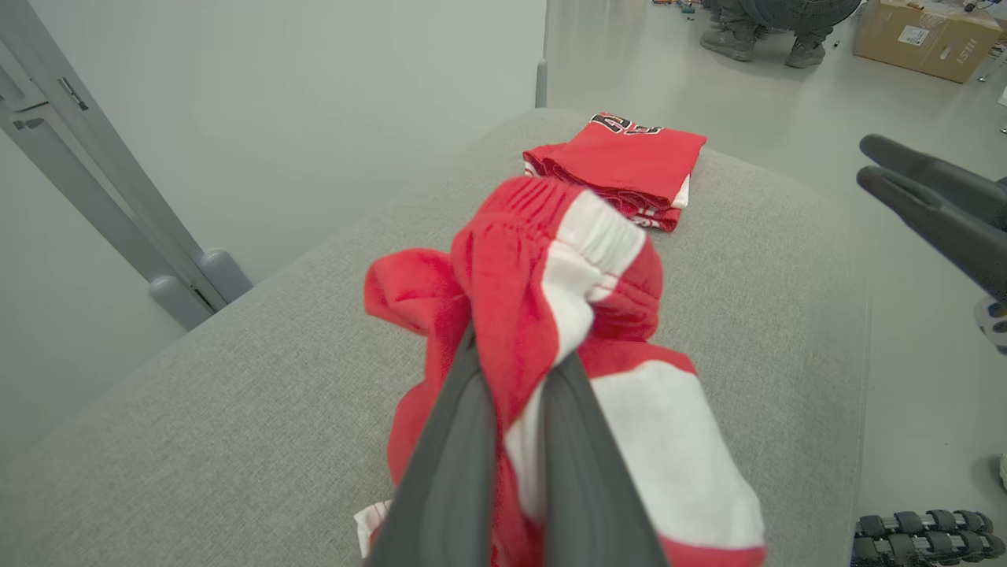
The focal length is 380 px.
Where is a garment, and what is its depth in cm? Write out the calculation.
Position in the image: (624, 158)
Edges: (548, 145), (688, 185)
Apparent span = sqrt((688 - 548)^2 + (185 - 145)^2) = 146 px
Physical span ≈ 16.6 cm
Depth = focal length * physical span / apparent span = 380 * 16.6 / 146 = 43.2 cm
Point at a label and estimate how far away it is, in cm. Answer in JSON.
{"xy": [914, 34], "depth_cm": 183.8}
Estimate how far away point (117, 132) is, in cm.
41.4
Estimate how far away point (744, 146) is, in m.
1.57
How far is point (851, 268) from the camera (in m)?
0.37
